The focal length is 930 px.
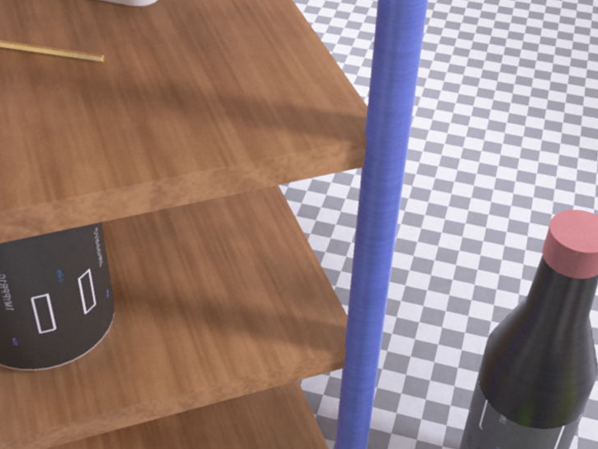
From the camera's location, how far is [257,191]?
572mm

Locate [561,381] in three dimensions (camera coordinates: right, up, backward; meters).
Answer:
(0.134, -0.080, -0.473)

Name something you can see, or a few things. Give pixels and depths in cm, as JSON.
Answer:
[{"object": "bottle", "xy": [540, 357], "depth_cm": 46.9}]

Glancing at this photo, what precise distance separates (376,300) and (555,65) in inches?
23.87

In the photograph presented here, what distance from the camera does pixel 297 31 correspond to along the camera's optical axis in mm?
451

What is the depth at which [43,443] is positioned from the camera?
447mm

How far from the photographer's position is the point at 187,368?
46.9cm

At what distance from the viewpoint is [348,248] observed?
0.757 m

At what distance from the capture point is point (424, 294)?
721 mm

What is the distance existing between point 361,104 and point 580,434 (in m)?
0.338

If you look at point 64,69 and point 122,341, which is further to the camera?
point 122,341

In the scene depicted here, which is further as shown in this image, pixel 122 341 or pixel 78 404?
pixel 122 341

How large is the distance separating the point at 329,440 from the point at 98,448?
0.497 feet

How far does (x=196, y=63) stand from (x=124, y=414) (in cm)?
17.4

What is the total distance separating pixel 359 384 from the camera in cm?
49.1

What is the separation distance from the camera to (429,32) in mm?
1012

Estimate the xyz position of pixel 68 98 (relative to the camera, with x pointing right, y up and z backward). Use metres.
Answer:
(-0.101, 0.055, -0.404)

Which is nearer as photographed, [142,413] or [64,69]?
[64,69]
